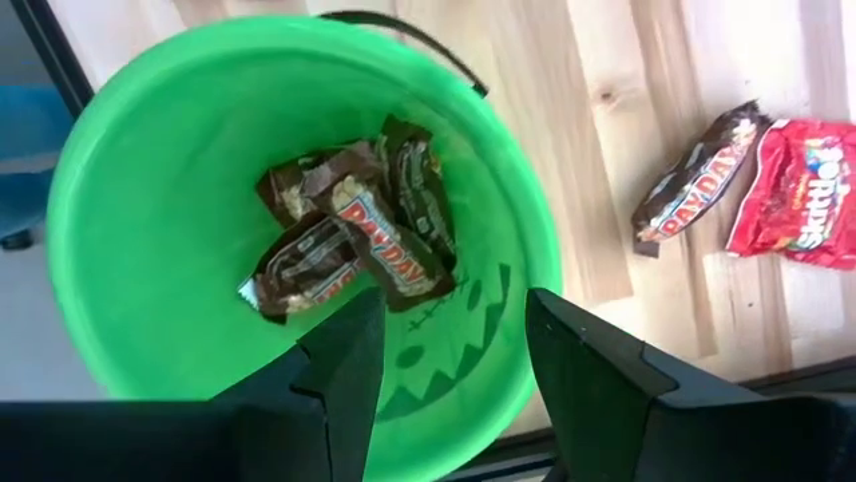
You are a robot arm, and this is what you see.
What left-right and up-down translation of the end effector aligns it with the green bucket seen at column 147, row 159, leaving depth alone? In centimeters, please. Format: JSON Count right and down as positive. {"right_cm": -10.9, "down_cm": -2.8}
How far forward along the tool axis does the green bucket seen at column 147, row 159 sit relative to the gripper's fingertips? In centimeters, please. Format: JSON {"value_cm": 5.6}
